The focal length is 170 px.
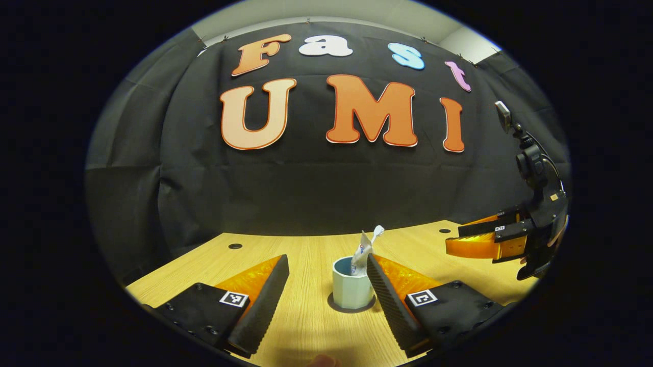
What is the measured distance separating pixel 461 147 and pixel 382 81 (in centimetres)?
54.2

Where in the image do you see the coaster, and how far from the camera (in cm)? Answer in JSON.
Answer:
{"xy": [336, 307], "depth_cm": 24.4}

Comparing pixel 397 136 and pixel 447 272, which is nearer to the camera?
pixel 447 272

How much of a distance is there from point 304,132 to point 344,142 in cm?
16.0

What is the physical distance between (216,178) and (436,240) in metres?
0.946

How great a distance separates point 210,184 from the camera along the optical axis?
58.5 cm

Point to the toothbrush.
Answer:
(376,233)

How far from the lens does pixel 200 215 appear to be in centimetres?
56.6

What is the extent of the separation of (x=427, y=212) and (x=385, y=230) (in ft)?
0.769

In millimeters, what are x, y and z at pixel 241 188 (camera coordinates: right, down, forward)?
(-357, 6, 609)

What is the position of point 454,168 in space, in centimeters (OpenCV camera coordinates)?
(63.7, -10.9, 63.5)

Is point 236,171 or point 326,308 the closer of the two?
point 326,308

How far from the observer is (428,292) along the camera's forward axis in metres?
0.062

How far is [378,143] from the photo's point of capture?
0.619 m

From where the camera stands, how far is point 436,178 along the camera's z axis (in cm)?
65.0

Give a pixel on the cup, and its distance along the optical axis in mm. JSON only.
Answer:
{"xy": [352, 288], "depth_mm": 222}

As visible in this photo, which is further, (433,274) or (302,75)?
(302,75)

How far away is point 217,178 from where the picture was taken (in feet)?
1.947

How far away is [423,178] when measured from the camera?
652 mm

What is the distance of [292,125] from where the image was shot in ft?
1.895
